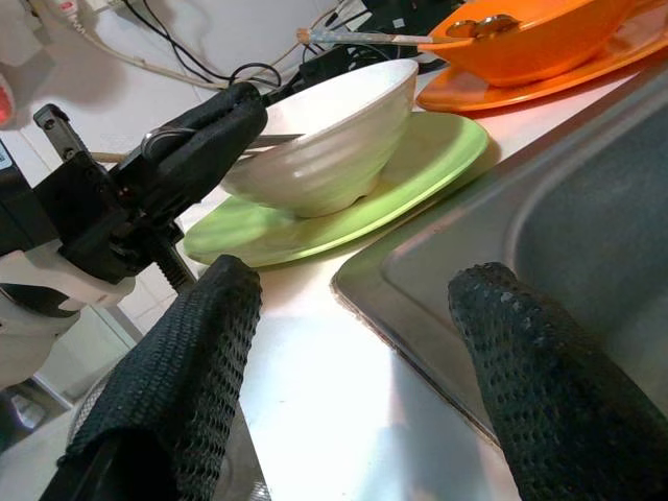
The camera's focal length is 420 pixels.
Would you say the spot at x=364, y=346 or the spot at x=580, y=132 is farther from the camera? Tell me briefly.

The spot at x=580, y=132, by depth.

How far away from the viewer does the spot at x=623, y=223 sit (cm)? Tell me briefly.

Maybe 22.5 cm.

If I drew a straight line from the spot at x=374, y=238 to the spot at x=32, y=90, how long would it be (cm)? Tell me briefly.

Roughly 66.9 cm in a straight line.

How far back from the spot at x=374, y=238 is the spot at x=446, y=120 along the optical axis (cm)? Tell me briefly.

8.4 cm farther.

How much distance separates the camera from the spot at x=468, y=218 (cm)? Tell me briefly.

Depth: 20.8 cm.

